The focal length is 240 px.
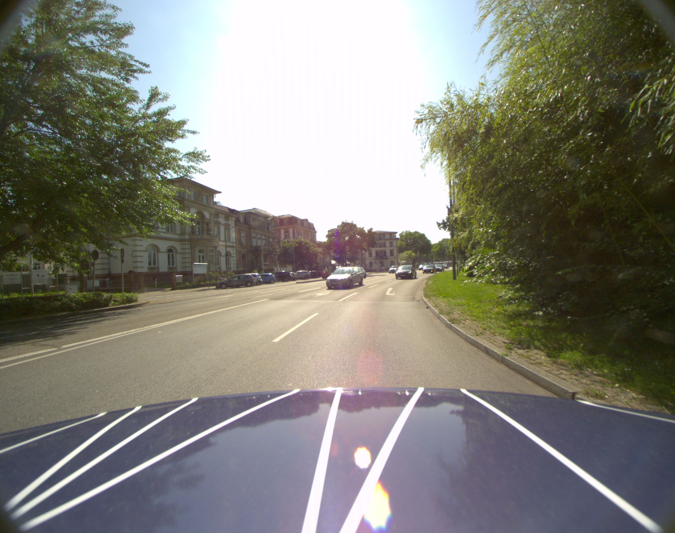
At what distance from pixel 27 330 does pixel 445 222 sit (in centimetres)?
2514

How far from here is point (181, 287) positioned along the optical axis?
2596 centimetres

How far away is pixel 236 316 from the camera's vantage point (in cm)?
868

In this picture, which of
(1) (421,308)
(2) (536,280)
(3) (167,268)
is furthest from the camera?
(3) (167,268)

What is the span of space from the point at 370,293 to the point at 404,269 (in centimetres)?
1494

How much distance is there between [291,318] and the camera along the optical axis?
799cm

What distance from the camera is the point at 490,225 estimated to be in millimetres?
5759

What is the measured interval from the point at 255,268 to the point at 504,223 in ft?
142

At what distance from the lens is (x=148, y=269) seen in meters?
28.6

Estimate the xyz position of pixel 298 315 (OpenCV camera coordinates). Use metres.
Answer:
(-1.34, 1.71, 8.30)

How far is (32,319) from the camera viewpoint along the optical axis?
9657 mm

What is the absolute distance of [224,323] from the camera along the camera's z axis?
7706 mm

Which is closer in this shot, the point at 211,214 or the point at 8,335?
the point at 8,335

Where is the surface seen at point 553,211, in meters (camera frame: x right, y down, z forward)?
(4.50, -1.16, 4.98)

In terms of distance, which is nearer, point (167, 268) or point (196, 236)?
point (167, 268)

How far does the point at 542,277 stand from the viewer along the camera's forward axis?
210 inches

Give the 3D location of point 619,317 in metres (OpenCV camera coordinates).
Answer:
(4.49, 0.82, 3.78)

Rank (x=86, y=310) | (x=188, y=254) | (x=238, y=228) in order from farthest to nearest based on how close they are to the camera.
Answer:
(x=238, y=228), (x=188, y=254), (x=86, y=310)

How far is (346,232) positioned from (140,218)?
34.7 meters

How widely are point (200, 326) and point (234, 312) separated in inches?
86.8

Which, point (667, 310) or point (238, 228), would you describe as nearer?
point (667, 310)

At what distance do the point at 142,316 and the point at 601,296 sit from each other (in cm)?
1419

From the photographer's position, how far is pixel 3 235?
11.5 meters
